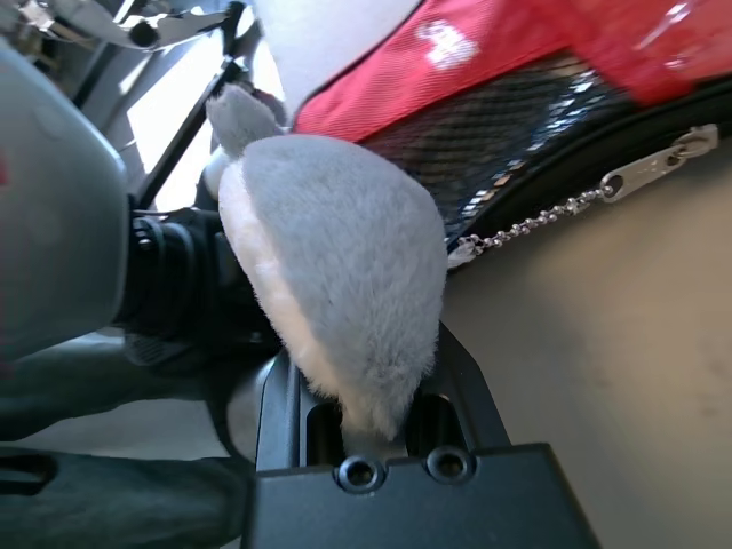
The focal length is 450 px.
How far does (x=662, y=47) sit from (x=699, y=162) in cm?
4.2

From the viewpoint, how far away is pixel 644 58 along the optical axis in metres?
0.15

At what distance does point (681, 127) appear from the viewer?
149 mm

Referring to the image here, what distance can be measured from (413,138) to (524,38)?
5.9 cm

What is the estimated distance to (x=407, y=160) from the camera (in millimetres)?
198

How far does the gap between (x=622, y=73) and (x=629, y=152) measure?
28 mm

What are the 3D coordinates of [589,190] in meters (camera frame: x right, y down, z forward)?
(0.084, -0.030, 0.163)

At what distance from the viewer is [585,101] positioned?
0.537 ft

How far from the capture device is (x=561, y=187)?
0.17 meters

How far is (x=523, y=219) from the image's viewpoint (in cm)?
17.2

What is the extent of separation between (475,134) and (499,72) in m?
0.03

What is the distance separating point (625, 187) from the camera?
158mm

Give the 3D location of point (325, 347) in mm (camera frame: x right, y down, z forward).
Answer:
(-6, 13, 83)

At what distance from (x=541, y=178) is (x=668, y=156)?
0.04 meters

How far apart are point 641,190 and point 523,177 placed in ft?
0.13

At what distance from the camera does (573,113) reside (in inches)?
6.47

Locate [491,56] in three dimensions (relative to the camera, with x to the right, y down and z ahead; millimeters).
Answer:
(55, -90, 186)

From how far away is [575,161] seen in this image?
162 millimetres
